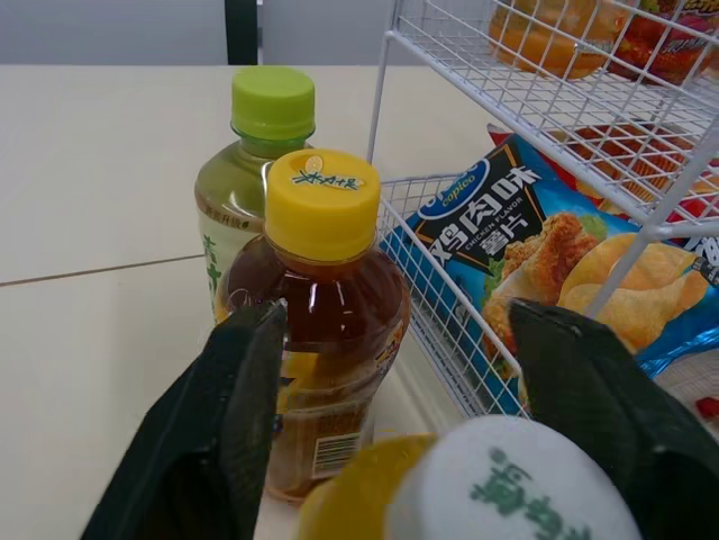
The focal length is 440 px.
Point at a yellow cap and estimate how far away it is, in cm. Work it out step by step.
Pixel: (322, 191)
Edge pixels: (267, 199), (376, 210)
Span in pixels = √((376 - 267)² + (210 - 199)²) = 110 px
Real span ≈ 2.8 cm
Distance = focal length × real span / span in pixels = 440 × 2.8 / 110 = 11.2 cm
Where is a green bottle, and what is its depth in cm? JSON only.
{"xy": [273, 96], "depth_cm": 14.5}
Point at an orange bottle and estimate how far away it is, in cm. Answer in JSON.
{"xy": [316, 259], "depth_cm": 11.4}
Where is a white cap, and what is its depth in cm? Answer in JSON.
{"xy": [508, 478], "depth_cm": 5.9}
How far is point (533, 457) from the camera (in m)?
0.063
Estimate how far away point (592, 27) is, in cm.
21.0
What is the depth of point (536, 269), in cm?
21.2
